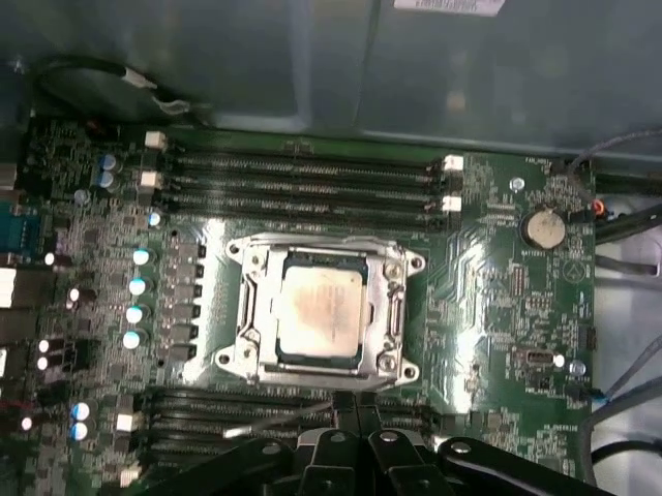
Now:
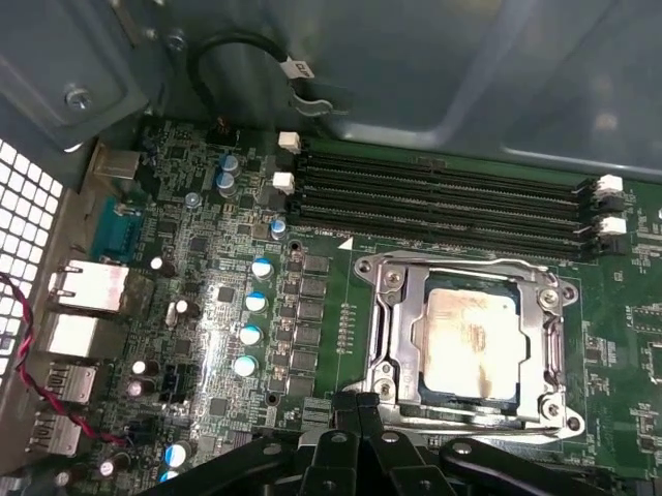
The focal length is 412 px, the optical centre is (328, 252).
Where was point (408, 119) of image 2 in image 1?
[266, 110]
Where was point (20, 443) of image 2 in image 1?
out of view
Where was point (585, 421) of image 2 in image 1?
[422, 369]
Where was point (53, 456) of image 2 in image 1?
out of view
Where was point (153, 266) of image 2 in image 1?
[47, 261]
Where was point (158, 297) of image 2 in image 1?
[60, 284]
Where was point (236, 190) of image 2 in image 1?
[120, 185]
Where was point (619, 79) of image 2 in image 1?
[421, 82]
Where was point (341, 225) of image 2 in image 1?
[214, 212]
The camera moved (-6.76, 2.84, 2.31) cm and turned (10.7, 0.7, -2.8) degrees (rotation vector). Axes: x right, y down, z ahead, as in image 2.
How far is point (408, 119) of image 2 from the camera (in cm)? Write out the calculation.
Match in image 1: (266, 110)
Lens distortion: small
With the camera's turn undone = (266, 110) rotated by (-10.7, -0.7, 2.8) degrees = (269, 189)
Parallax in x = 269 - 408 = -139 px
Pixels from centre = 269 - 328 = -59 px
Depth = (focal length * move right - pixels from centre * move ahead) / parallax = (412 * (-6.76) - (-59) * 2.31) / (-139) = (-2785.12 - (-136.29)) / (-139) = -2648.83 / (-139) = 19.1 cm
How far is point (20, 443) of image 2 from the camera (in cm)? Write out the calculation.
Match in image 1: out of view, so can't triangulate
Depth: about 14.0 cm
